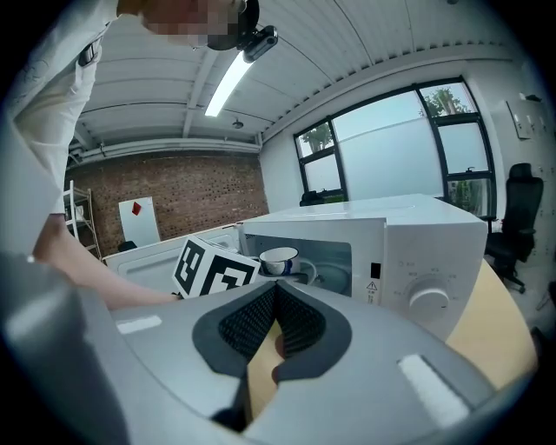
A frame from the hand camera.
The camera is separated from the spot at [268, 118] by 2.4 m.
The distance from the camera to the spot at [201, 143] comes out to 2.2 m.
The camera sees the spot at [325, 189] at a depth of 2.6 m.
The segment joining the spot at [236, 242] and the spot at [165, 279] has a length of 0.2 m.
Of the two, the spot at [296, 200] and the spot at [236, 242], the farther is the spot at [296, 200].
The segment joining the spot at [296, 200] and the spot at [201, 143] has a length of 2.4 m.
The 3D distance between the spot at [245, 275] and the spot at [325, 189] comes to 2.7 m.
Measured from the camera, the farther of the spot at [245, 275] and the spot at [165, 279] is the spot at [165, 279].
